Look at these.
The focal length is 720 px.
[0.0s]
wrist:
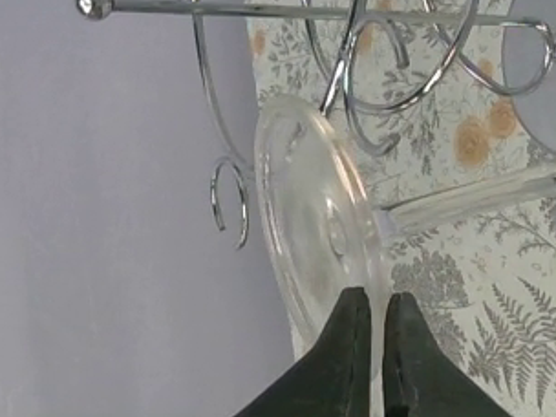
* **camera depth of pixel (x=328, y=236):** 6 inches
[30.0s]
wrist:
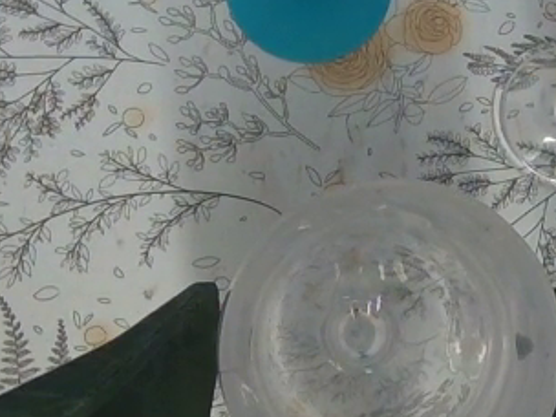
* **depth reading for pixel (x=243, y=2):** 13 inches
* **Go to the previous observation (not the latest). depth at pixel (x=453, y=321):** 23 inches
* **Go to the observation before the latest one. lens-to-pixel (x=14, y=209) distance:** 33 inches
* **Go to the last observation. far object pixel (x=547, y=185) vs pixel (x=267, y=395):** pixel (x=547, y=185)
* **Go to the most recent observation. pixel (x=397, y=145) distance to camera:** 12 inches
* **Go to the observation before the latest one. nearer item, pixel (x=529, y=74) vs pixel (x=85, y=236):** pixel (x=529, y=74)
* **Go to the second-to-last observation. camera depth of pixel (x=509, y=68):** 18 inches
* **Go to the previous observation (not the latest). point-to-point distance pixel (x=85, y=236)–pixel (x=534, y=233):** 22 inches
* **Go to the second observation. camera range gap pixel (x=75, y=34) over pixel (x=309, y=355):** 8 inches
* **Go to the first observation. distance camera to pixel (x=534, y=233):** 19 inches
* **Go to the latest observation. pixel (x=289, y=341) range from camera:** 5 inches
